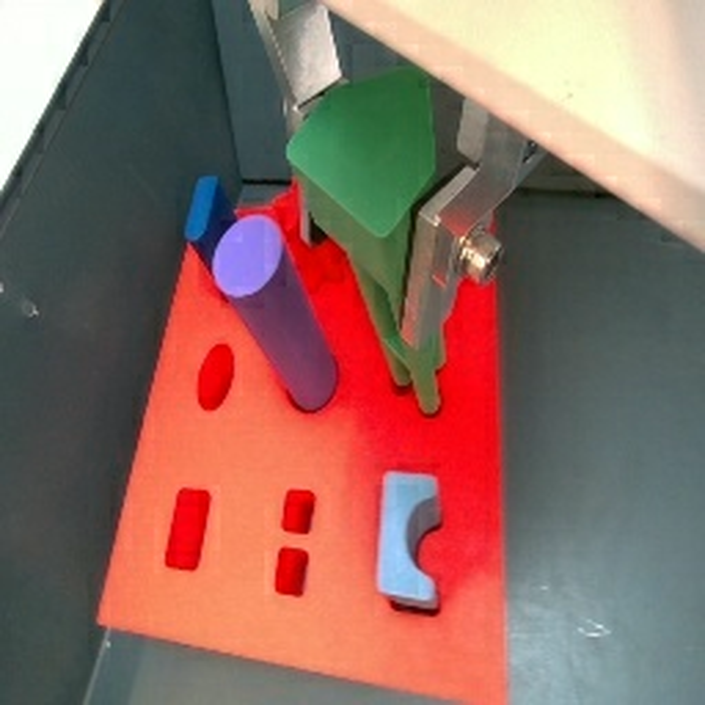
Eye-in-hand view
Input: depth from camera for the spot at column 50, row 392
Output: Depth: 27.6 cm.
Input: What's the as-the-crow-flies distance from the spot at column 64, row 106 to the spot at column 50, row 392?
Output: It comes to 14.1 cm.
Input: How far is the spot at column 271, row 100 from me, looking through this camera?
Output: About 38.6 cm from the camera.
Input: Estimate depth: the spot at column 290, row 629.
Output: Estimated at 22.8 cm.
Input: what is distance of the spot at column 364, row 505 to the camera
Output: 24.1 cm, roughly.
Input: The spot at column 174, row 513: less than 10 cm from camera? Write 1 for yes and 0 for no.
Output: 0
